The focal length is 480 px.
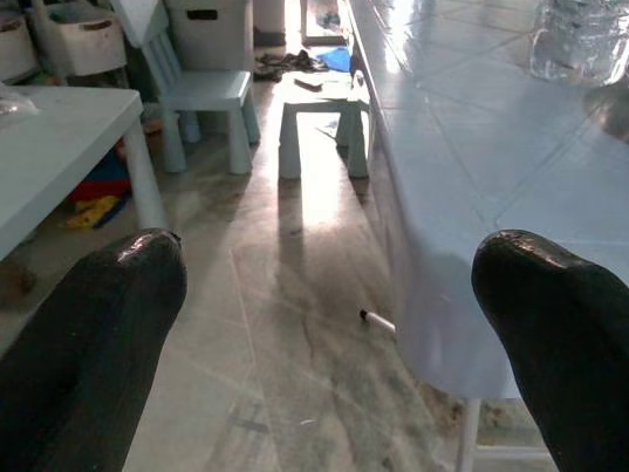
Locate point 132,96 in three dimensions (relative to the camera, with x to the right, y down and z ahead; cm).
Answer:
(-41.3, -31.7, 105.6)

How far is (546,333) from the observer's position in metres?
0.079

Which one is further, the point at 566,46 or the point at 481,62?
the point at 481,62

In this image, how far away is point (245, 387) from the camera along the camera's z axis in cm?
96.3

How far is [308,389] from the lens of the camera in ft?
3.154

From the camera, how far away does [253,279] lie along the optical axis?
1212 millimetres

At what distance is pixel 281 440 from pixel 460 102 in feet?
2.474

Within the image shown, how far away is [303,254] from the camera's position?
1294mm

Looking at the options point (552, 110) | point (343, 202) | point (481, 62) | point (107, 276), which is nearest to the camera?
point (107, 276)

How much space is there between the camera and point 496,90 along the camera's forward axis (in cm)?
31.7

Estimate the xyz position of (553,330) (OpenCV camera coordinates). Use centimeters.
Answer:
(3.9, 1.5, 7.7)

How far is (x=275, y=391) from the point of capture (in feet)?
3.133

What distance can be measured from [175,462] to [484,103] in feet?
2.656

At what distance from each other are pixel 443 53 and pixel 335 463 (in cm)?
71.9

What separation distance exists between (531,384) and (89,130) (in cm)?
99.0

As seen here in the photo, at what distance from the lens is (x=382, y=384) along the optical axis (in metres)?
0.973

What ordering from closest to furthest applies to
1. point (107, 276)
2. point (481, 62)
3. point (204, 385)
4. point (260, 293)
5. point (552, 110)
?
point (107, 276) < point (552, 110) < point (481, 62) < point (204, 385) < point (260, 293)

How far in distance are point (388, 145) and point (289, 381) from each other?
2.652ft

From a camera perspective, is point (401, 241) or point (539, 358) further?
point (401, 241)

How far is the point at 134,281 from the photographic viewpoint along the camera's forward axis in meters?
0.074

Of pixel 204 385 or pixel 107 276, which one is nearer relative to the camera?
pixel 107 276

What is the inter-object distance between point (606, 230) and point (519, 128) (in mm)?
100

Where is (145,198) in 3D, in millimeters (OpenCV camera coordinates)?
(-429, -95, 1189)
